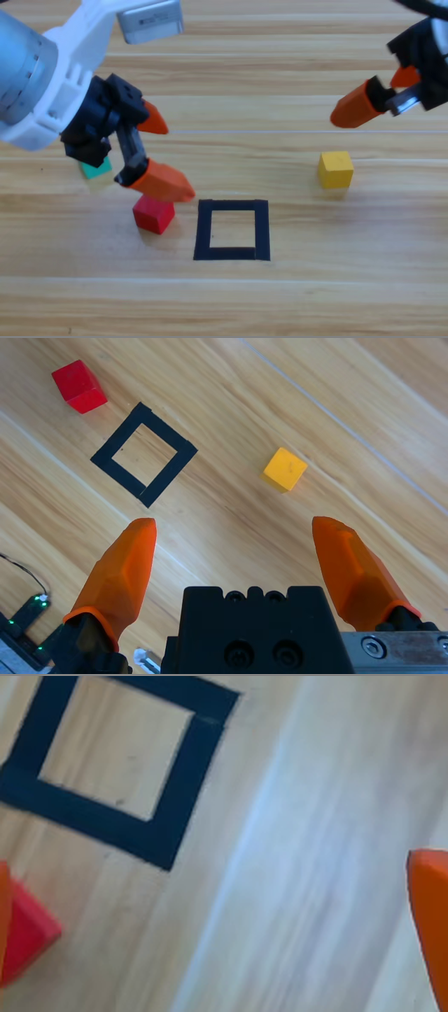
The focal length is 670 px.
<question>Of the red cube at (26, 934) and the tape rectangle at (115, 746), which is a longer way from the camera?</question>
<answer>the tape rectangle</answer>
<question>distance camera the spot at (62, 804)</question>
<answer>roughly 13.7 in</answer>
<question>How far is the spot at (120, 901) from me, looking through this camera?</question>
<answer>roughly 13.6 in</answer>
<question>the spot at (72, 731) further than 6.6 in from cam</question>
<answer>yes</answer>
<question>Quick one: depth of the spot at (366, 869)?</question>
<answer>roughly 13.9 in</answer>
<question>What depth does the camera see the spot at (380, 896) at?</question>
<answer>roughly 13.9 in</answer>
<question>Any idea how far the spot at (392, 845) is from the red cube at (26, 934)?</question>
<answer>roughly 7.5 in</answer>
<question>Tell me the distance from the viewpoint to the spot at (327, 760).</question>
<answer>roughly 14.0 in</answer>
